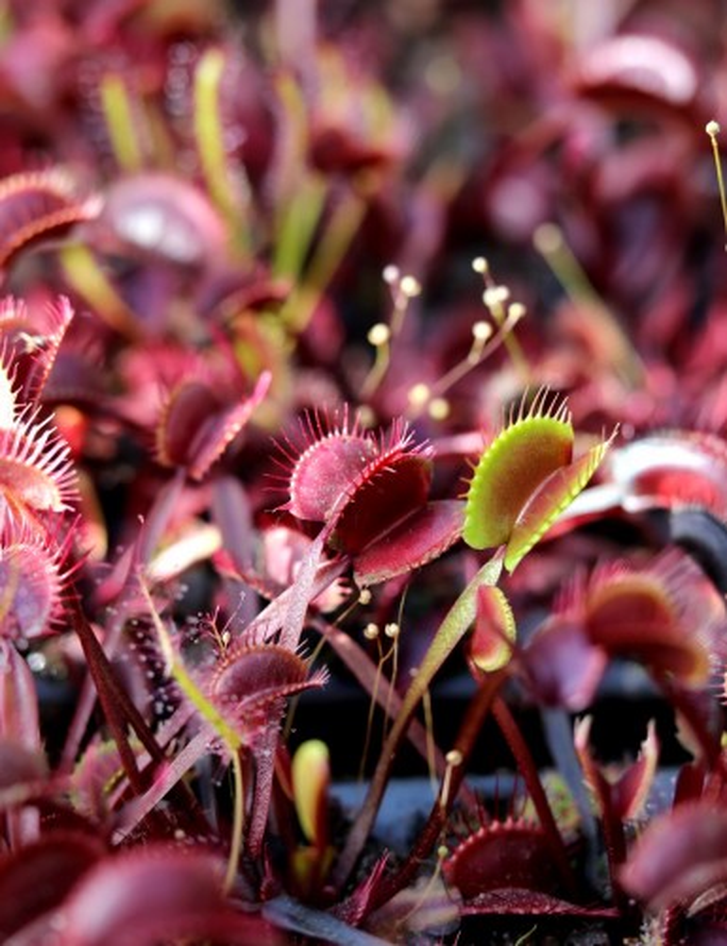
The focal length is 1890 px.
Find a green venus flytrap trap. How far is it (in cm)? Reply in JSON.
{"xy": [527, 478], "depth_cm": 23.3}
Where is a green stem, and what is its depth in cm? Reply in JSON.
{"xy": [121, 123], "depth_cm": 33.6}
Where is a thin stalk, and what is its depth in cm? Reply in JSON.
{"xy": [408, 710], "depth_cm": 23.9}
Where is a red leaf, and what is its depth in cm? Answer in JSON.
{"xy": [410, 542], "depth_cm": 23.8}
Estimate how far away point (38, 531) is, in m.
0.237
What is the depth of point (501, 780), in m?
0.271
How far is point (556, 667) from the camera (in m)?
0.245
